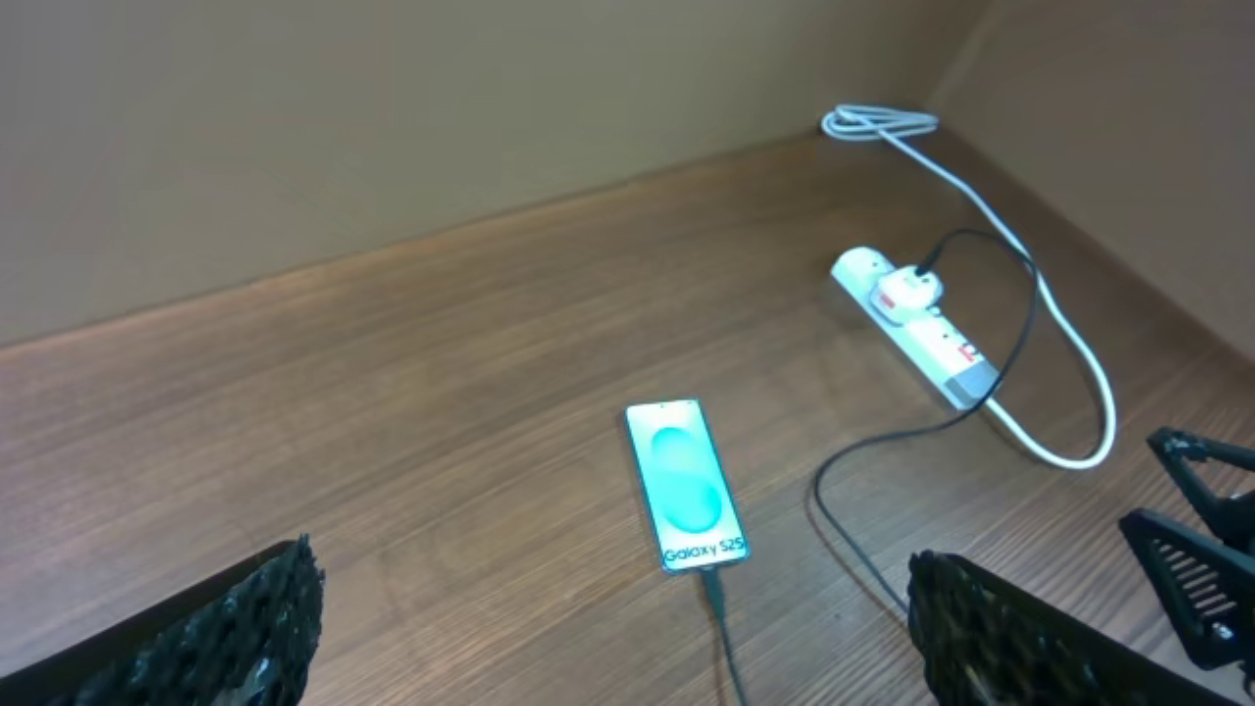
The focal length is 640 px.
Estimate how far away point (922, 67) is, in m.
0.905
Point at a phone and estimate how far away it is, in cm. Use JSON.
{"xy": [691, 503], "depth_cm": 50.0}
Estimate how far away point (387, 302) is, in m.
0.571
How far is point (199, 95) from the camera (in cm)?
41.9
